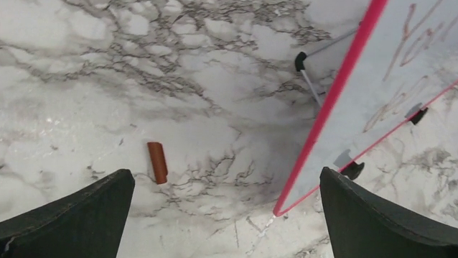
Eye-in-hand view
how much do we shift the wrist sideways to center the fingers on the board at (447, 3)
I need it in centimeters.
right 13.3
How deep is the board at (447, 3) relative to the fingertips, in the gripper's pointing direction in centimeters?
9.8
